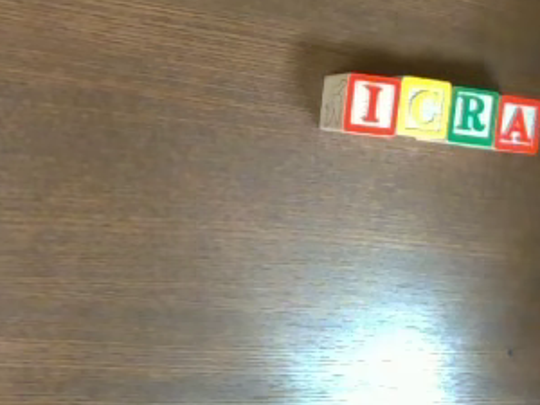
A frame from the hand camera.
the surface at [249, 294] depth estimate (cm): 32.1
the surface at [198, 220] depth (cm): 30.5
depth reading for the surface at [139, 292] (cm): 30.1
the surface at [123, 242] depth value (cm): 29.4
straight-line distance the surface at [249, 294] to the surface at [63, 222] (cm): 10.5
